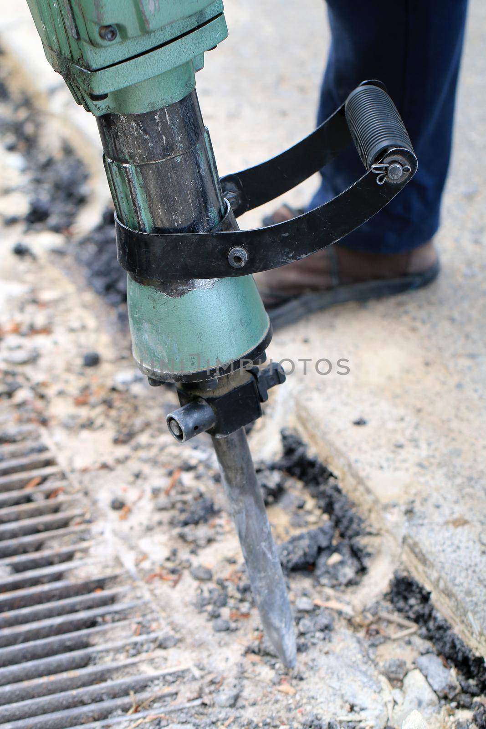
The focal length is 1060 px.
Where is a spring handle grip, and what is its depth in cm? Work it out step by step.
Position in the image: (375, 124)
Opposite edges: (359, 86), (386, 151)
Size in pixels = sqrt((386 - 359)**2 + (151 - 86)**2) = 70 px
Physical size ~ 5.2 cm
Depth = focal length * physical size / size in pixels = 1060 * 5.2 / 70 = 78.7 cm
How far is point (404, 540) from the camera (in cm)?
106.1
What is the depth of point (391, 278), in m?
1.398
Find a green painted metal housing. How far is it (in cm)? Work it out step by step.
Position in the image: (195, 326)
Opposite edges: (132, 337), (267, 314)
Size in pixels = sqrt((267 - 132)**2 + (337 - 314)**2) = 137 px
Physical size ~ 10.6 cm
Depth = focal length * physical size / size in pixels = 1060 * 10.6 / 137 = 82.0 cm
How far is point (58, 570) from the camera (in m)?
1.117
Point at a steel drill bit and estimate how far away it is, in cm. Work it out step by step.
Position in the image: (256, 541)
Opposite edges: (228, 437), (289, 666)
Size in pixels = sqrt((289 - 228)**2 + (666 - 437)**2) = 237 px
Physical size ~ 21.3 cm
Depth = focal length * physical size / size in pixels = 1060 * 21.3 / 237 = 95.3 cm
